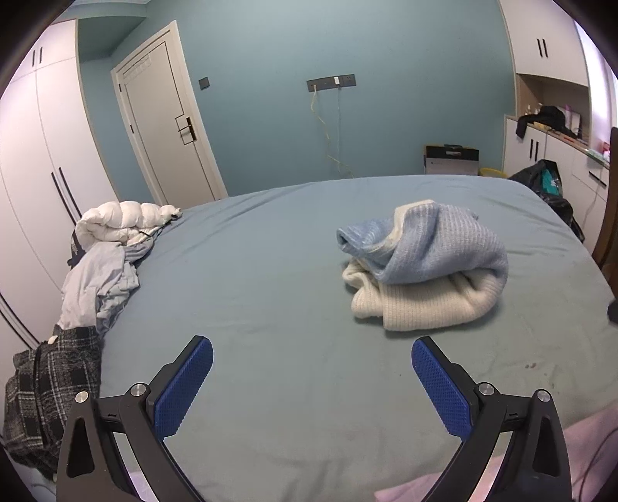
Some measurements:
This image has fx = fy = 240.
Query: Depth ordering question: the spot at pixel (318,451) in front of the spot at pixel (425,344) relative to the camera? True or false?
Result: false
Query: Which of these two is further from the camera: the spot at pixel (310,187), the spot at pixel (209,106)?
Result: the spot at pixel (209,106)
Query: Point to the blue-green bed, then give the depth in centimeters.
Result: (270,270), 52.3 cm
